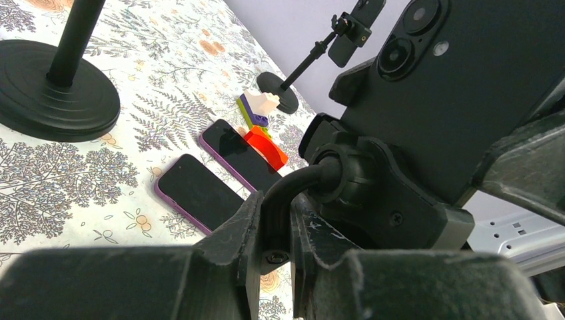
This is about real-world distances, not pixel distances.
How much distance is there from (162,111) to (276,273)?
0.24 meters

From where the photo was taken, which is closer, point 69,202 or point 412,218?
point 412,218

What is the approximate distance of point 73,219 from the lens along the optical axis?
22.4 centimetres

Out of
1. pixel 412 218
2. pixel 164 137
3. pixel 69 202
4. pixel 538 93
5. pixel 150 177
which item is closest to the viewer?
pixel 538 93

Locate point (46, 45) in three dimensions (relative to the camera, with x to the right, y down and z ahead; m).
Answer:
(-0.235, -0.117, 0.281)

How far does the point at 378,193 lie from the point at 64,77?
0.946 ft

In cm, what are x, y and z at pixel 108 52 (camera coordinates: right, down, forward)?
(-22.1, -14.0, 35.9)

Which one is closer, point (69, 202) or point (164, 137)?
point (69, 202)

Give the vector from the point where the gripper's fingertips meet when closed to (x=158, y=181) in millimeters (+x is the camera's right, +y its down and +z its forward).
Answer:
(-124, -1, 139)

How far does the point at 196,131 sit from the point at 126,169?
0.12m

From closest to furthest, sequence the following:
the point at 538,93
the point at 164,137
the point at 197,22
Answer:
the point at 538,93 < the point at 164,137 < the point at 197,22

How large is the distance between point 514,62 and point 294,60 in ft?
2.37

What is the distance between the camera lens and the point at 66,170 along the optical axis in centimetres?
24.1

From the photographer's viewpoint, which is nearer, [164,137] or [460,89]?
[460,89]

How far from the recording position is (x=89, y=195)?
0.24 metres

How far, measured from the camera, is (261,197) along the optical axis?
131 millimetres

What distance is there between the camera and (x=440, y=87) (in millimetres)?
107

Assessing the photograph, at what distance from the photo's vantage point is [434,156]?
0.11m

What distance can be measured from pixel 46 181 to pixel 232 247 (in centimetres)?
23.0

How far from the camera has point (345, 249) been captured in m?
0.08

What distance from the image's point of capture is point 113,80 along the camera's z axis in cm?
33.7

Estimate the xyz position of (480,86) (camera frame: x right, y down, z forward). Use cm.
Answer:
(6.5, -2.5, 9.4)

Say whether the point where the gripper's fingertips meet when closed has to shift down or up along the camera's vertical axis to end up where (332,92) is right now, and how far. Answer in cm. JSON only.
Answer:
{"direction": "up", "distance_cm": 5.4}

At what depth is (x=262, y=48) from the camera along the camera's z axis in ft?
2.60

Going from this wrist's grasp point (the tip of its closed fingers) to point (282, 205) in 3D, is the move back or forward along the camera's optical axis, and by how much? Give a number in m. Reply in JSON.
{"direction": "back", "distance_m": 0.033}

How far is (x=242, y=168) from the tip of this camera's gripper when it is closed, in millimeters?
251

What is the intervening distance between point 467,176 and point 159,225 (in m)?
0.26
